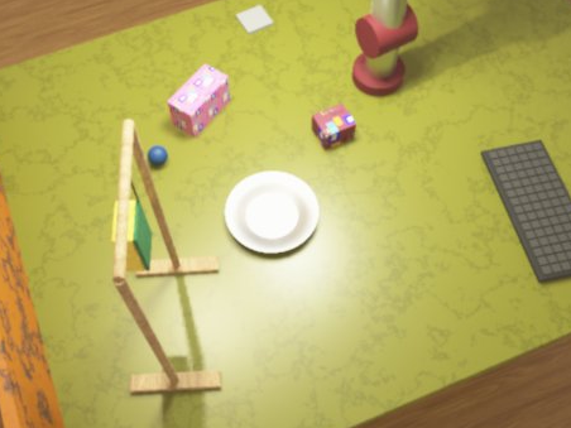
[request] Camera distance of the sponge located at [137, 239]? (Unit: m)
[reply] 0.86
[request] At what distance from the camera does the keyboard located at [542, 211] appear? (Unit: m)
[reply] 1.28
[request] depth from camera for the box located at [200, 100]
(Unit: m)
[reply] 1.35
